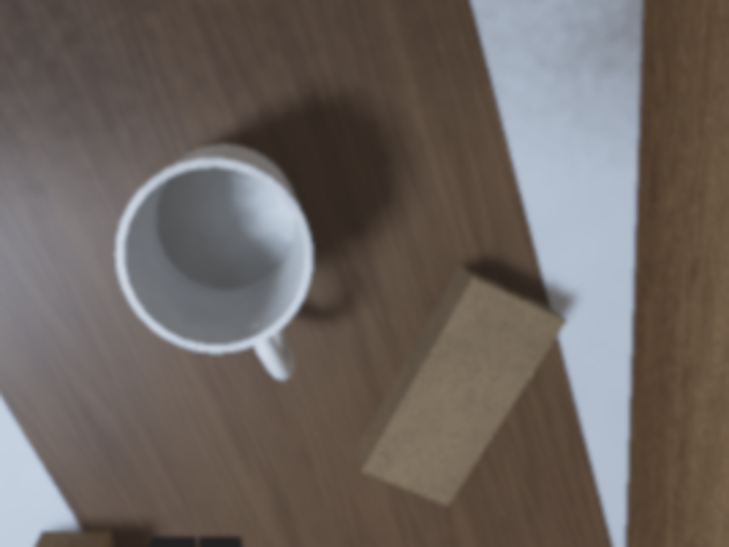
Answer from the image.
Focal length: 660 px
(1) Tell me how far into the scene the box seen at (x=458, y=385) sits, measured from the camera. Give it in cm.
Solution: roughly 39.7 cm
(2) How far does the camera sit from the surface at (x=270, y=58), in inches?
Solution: roughly 14.4 in
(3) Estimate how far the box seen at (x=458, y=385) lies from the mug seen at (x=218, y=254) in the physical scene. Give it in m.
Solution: roughly 0.160 m
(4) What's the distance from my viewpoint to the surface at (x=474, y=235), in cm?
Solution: roughly 40.8 cm
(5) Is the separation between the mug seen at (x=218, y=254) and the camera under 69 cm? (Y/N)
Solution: Y
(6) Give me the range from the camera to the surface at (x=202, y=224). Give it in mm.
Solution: roughly 377 mm
